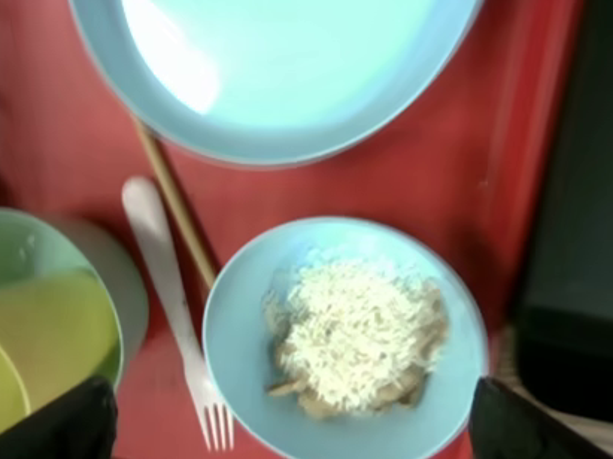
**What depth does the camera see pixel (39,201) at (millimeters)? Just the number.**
275

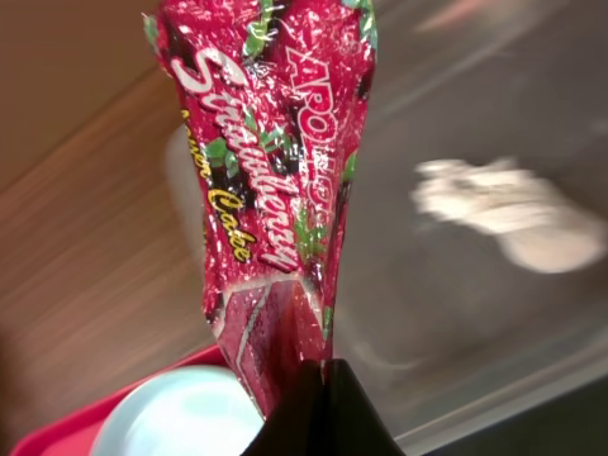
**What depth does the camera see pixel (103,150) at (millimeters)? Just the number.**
373

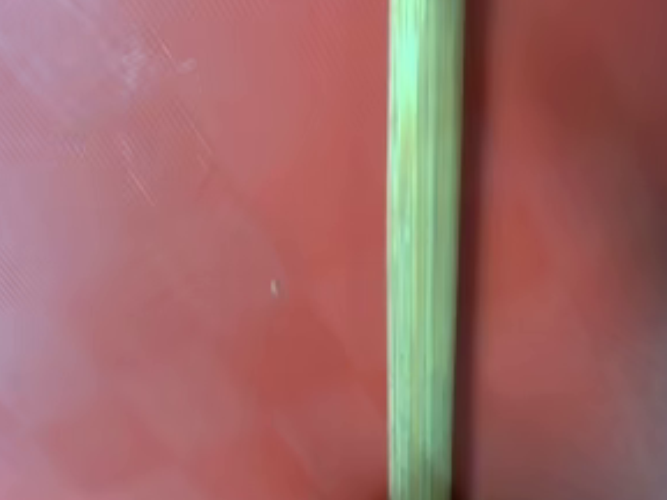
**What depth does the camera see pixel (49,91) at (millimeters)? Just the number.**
76

